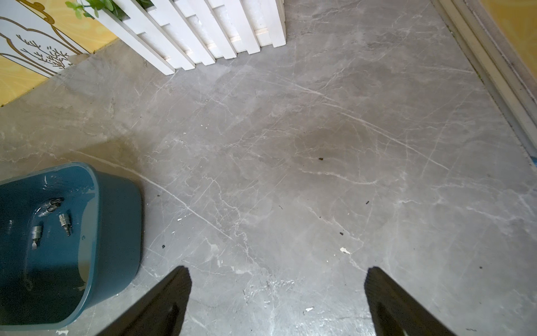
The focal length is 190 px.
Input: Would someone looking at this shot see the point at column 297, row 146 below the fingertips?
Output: no
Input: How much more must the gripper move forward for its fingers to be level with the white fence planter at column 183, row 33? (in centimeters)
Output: 22.5 cm
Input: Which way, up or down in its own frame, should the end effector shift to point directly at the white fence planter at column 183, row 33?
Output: up
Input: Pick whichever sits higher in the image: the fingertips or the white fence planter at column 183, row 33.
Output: the white fence planter at column 183, row 33
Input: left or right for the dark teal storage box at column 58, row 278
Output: left
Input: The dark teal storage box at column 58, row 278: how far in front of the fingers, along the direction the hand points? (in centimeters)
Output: 12.0 cm
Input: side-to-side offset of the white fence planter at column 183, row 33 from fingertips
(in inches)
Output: left by 4.7 in
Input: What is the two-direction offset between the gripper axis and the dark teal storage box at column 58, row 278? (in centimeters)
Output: left by 32.6 cm and down by 17.6 cm
